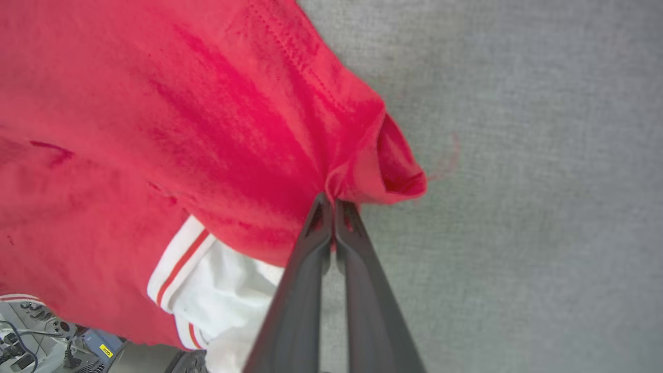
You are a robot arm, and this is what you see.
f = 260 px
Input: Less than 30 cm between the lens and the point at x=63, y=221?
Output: yep
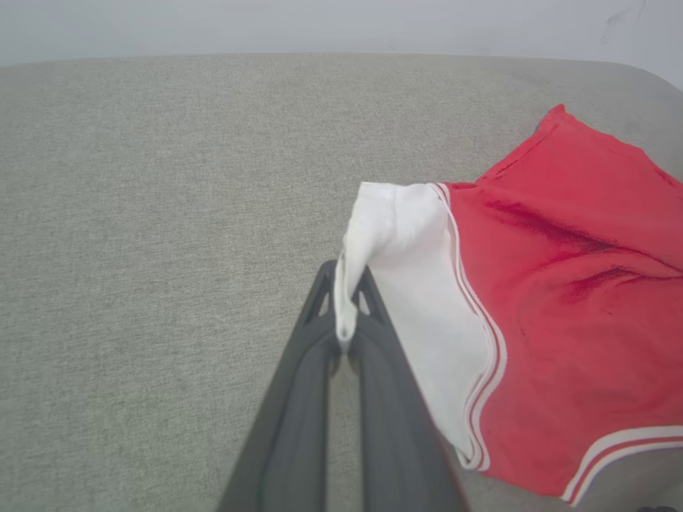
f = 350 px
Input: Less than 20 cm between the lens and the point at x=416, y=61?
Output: nope
